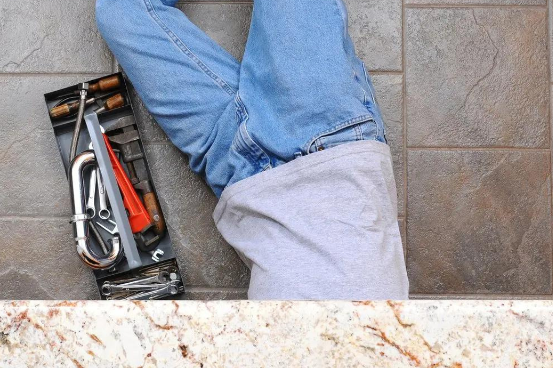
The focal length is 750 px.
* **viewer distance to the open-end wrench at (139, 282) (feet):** 5.4
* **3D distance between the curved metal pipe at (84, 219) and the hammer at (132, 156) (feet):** 0.6
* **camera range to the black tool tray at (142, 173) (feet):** 5.5
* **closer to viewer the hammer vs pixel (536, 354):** pixel (536, 354)
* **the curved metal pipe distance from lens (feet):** 5.3
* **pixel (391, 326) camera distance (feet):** 3.5
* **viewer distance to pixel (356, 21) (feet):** 5.6
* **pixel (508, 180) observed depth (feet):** 5.6
